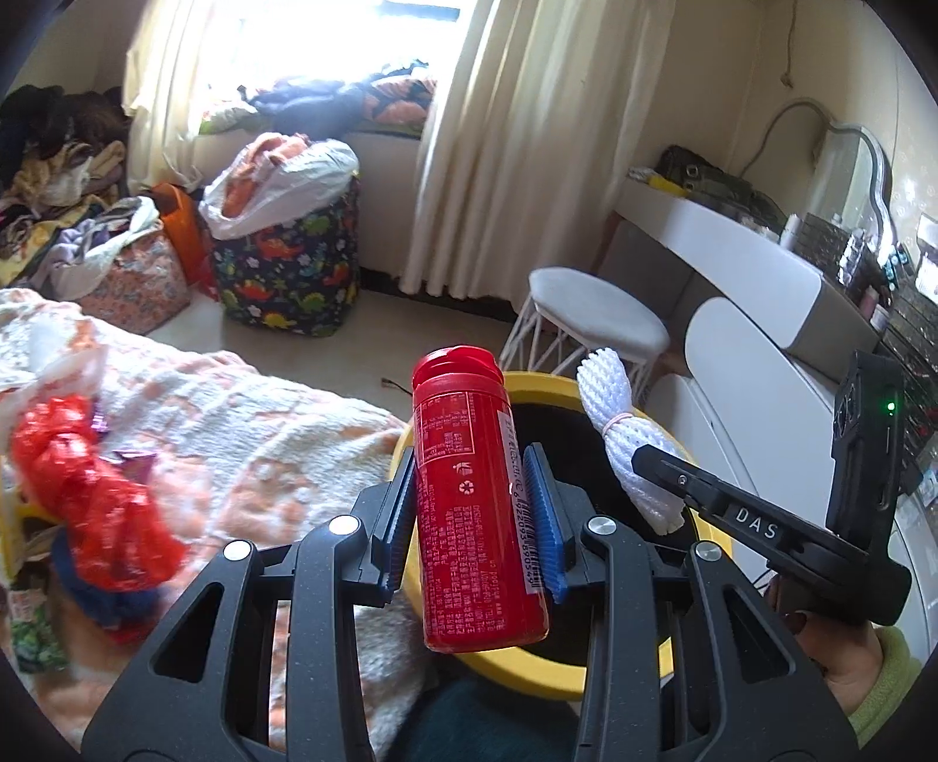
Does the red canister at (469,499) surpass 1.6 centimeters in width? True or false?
True.
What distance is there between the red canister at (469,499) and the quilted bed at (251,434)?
Somewhere around 20.2 centimeters.
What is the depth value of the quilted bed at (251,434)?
The camera is 22.1 centimeters from the quilted bed at (251,434).
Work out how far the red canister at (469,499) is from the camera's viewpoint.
The red canister at (469,499) sits about 9.0 centimeters away.
